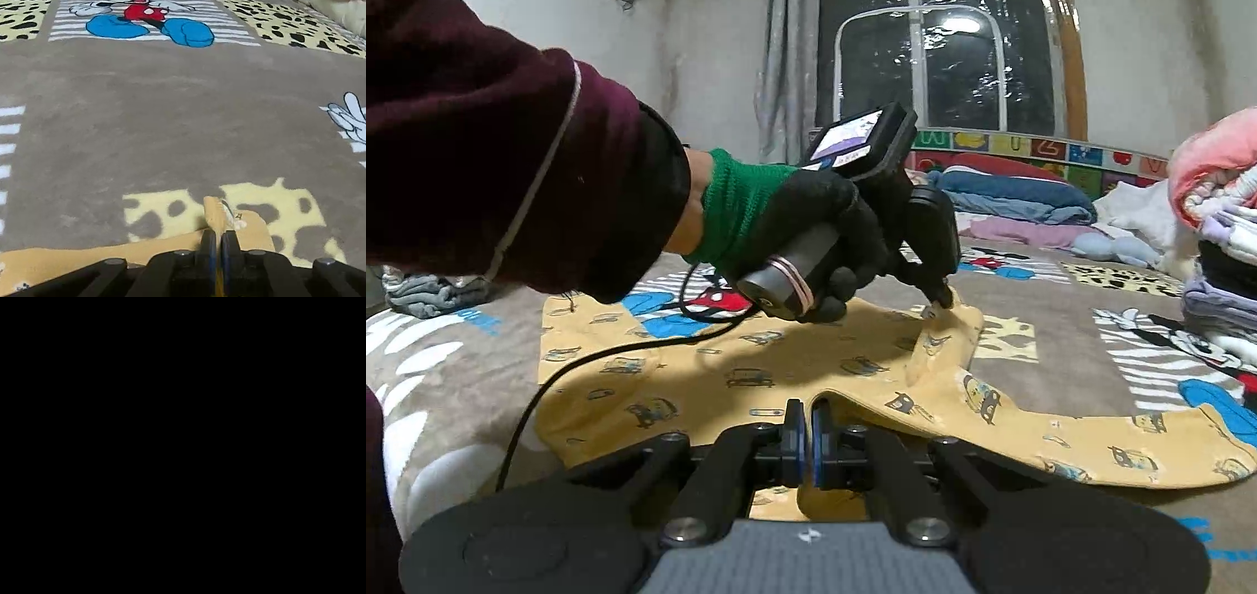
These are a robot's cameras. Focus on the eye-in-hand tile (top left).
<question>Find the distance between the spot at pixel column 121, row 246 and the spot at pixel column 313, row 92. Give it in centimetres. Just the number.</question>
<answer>29.4</answer>
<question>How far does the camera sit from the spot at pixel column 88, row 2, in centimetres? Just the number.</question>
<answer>48.6</answer>
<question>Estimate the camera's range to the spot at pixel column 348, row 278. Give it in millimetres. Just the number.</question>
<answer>76</answer>
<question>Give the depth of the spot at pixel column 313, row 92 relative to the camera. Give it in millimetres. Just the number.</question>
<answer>356</answer>
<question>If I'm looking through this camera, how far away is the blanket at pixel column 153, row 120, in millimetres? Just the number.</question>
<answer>265</answer>
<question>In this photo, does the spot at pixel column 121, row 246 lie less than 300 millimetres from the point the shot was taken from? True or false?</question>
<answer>true</answer>
